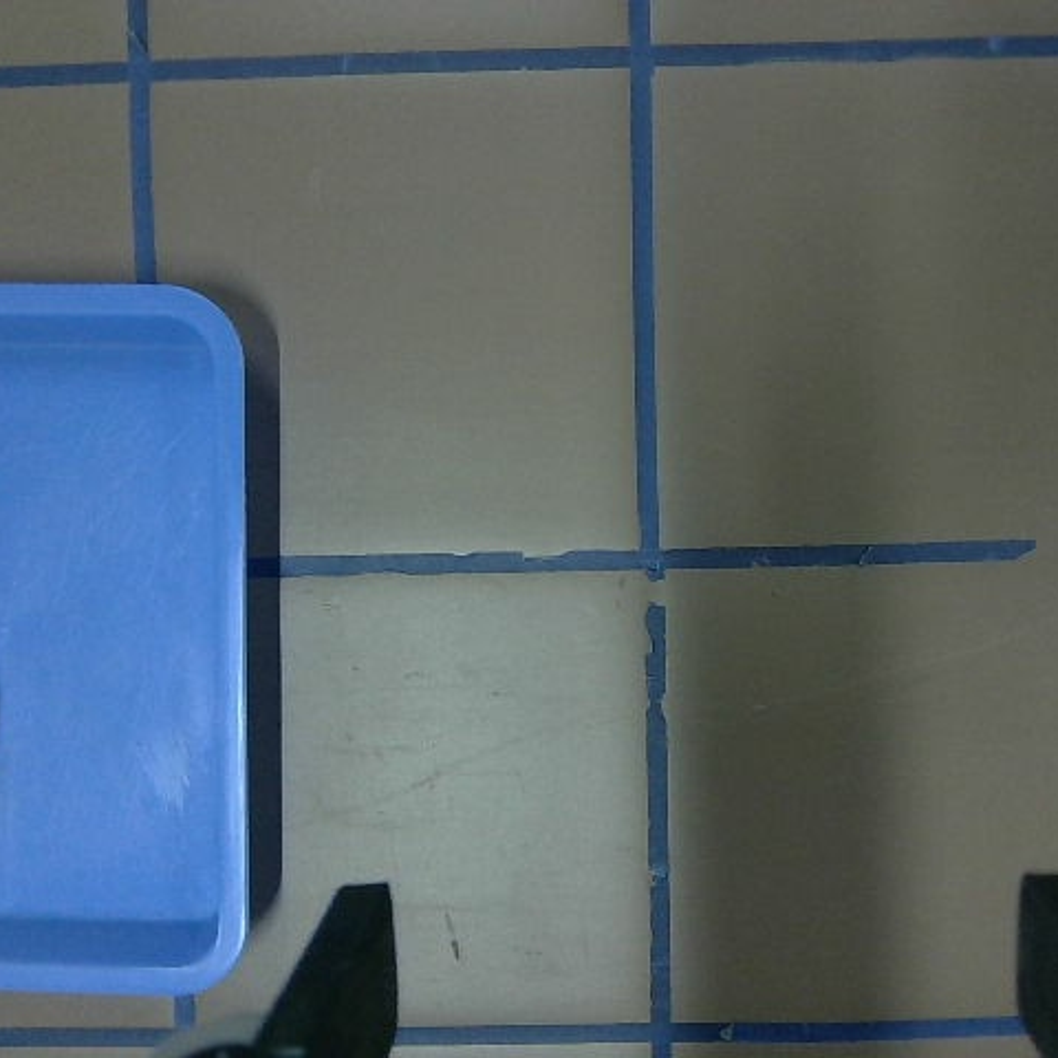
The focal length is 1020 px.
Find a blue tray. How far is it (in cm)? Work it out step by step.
Pixel: (76, 538)
Opposite edges: (77, 287), (77, 990)
Apparent span = 990 - 287 = 703 px
Actual span ~ 33.3 cm
Depth = focal length * actual span / apparent span = 1020 * 33.3 / 703 = 48.3 cm
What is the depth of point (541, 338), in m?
0.490
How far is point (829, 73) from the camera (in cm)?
48.0
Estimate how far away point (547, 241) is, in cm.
48.7
